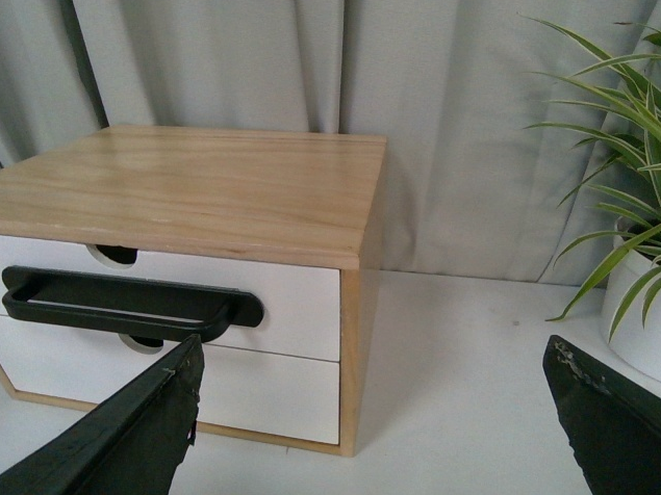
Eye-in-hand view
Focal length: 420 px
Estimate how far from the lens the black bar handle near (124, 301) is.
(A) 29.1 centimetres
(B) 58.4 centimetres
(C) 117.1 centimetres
(A)
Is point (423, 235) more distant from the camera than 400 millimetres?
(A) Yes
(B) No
(A)
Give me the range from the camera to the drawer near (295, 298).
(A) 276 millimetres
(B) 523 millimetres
(A)
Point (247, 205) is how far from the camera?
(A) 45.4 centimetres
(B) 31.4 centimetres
(B)
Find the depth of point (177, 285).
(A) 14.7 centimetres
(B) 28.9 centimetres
(B)
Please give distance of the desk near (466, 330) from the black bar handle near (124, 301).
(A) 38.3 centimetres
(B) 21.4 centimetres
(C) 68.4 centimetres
(A)
